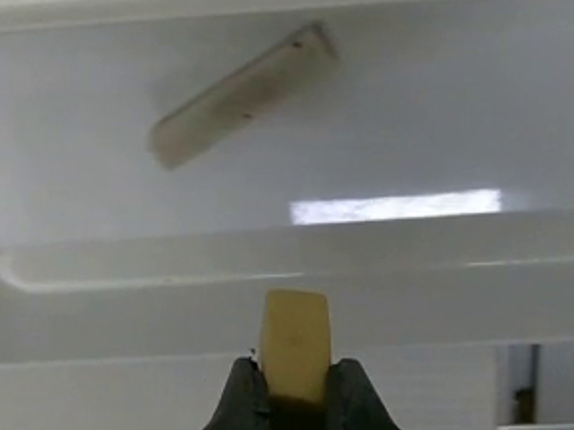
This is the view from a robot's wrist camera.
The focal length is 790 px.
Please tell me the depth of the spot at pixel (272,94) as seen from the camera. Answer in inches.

8.0in

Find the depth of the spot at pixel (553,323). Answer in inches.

8.2in

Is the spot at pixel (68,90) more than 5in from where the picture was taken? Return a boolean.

True

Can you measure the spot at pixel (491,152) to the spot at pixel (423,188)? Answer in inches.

0.9in

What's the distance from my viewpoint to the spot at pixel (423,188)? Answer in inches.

9.1in

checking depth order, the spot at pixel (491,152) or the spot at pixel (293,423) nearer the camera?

The spot at pixel (293,423)

